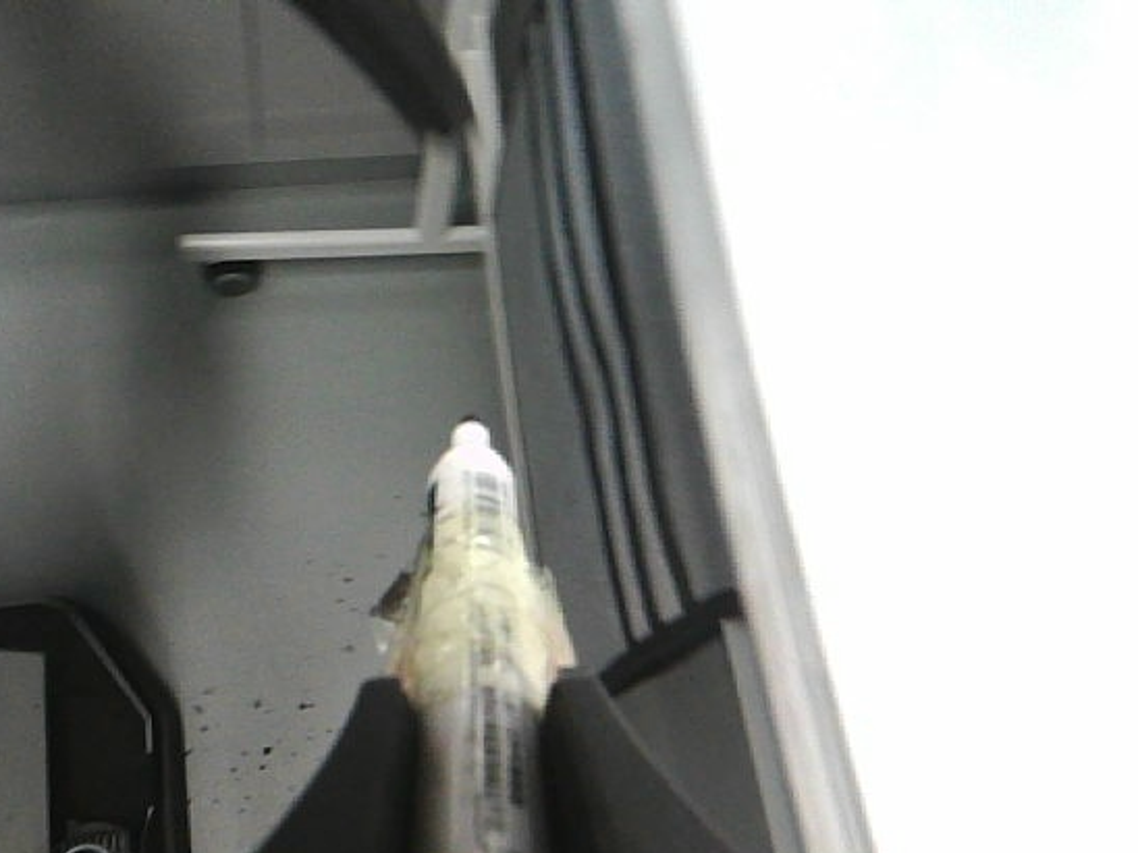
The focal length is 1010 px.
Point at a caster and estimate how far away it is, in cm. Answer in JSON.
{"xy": [235, 279], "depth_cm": 122.6}
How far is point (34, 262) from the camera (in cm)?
120.5
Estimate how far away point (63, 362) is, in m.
1.166
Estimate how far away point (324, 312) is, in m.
1.225
